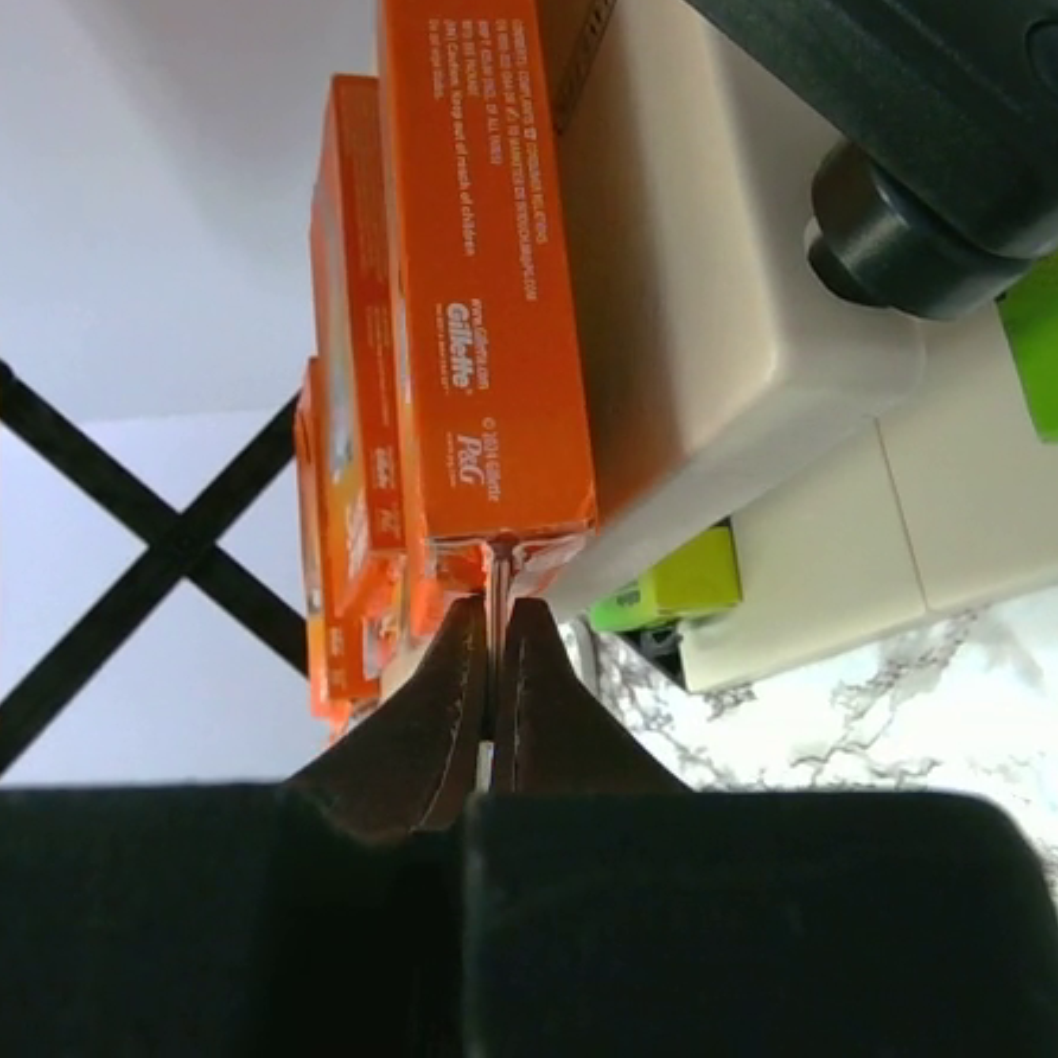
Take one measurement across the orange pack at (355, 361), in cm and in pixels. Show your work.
True size ≈ 18.9 cm
Endpoints: (341, 76), (369, 612)
Size in pixels = √((369 - 341)² + (612 - 76)²) = 537 px
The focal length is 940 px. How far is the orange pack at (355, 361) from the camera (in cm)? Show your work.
Distance from the camera = focal length · true size / size in pixels = 940 · 18.9 / 537 = 33.1 cm
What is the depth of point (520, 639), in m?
0.12
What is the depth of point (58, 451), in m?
0.54
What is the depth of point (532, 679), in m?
0.10
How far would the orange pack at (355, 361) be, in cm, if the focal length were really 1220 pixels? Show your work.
Distance from the camera = focal length · true size / size in pixels = 1220 · 18.9 / 537 = 42.9 cm
